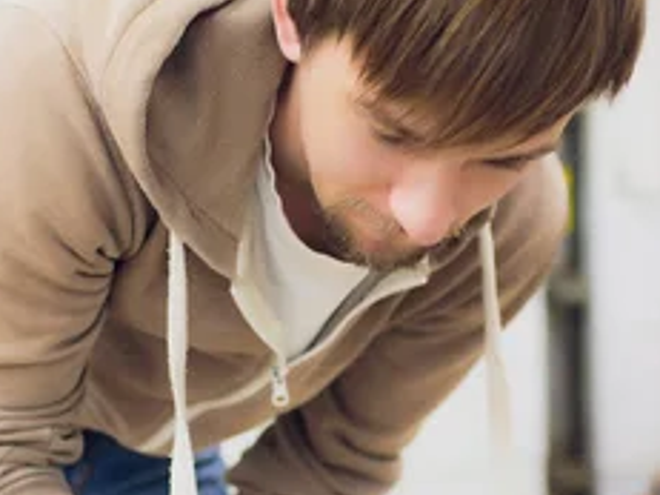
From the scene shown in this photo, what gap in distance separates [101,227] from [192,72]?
10 centimetres

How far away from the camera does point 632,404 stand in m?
2.33

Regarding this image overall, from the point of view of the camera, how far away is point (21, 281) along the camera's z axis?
0.81 metres

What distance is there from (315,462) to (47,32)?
0.43 meters

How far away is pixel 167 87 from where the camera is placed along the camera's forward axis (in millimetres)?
787

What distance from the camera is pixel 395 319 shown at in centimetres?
101

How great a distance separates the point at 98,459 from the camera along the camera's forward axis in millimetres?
1077

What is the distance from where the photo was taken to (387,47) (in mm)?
694

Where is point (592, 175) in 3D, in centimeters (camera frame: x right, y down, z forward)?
(42, -11, 229)

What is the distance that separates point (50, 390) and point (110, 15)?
229 mm

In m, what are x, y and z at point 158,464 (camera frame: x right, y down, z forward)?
(-0.14, 0.17, 1.11)

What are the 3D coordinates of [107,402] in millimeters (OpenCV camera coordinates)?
(-159, 110, 1000)

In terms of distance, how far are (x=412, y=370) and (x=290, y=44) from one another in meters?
0.34

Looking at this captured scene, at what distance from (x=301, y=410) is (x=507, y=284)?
0.70 ft

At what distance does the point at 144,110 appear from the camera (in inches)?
29.9

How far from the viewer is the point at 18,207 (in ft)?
2.58

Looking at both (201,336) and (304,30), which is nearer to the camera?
(304,30)

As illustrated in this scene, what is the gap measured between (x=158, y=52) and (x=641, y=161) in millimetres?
1629

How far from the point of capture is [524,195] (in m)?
0.96
